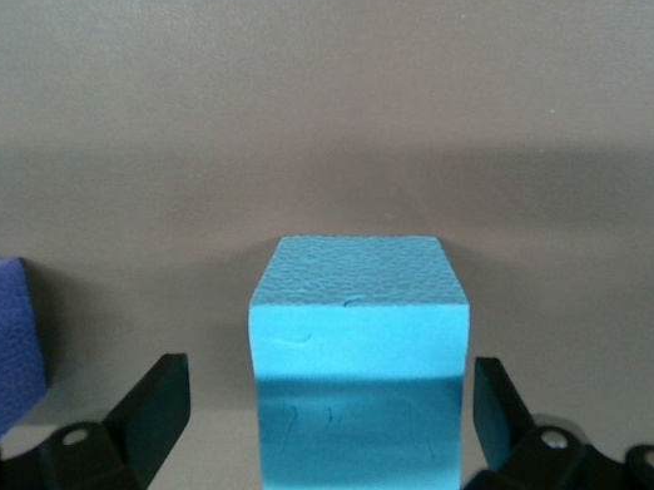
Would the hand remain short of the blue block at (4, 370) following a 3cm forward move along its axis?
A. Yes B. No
B
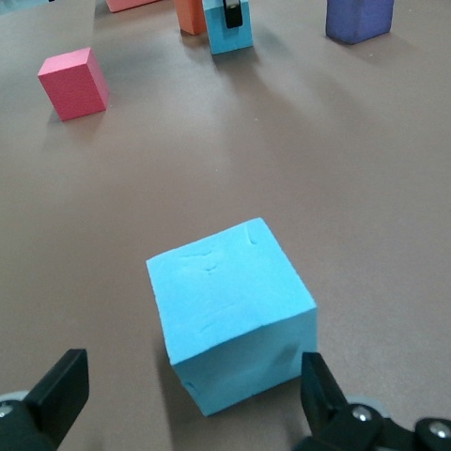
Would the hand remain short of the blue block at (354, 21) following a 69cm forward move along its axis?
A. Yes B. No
B
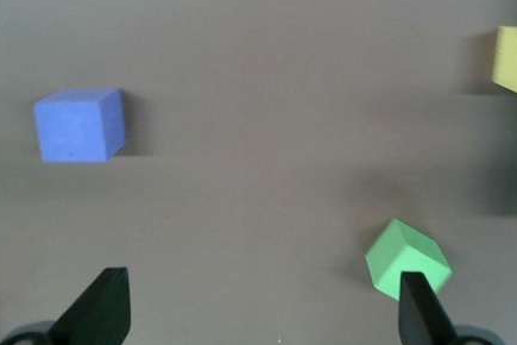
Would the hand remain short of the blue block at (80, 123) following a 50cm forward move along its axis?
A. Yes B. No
B
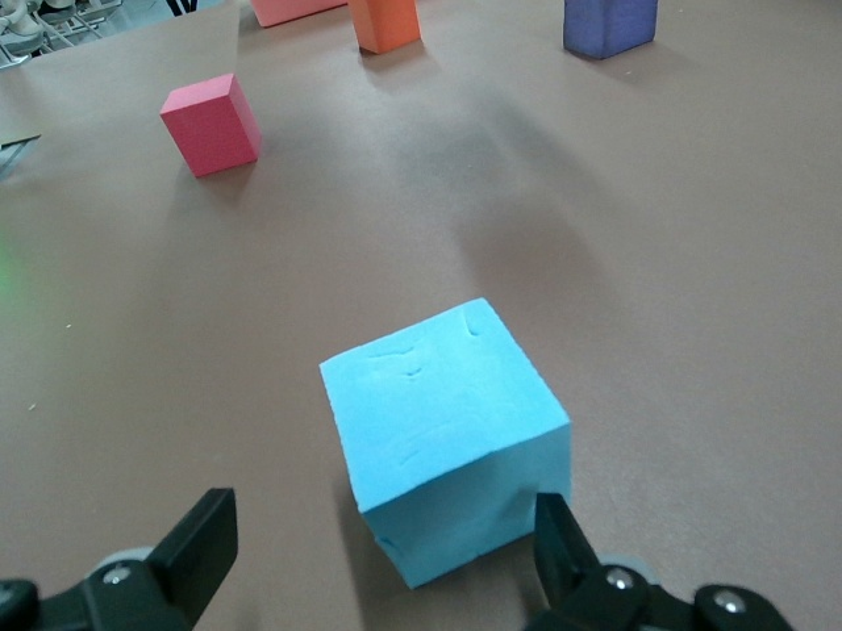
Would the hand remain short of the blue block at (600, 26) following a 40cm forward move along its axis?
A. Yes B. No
B
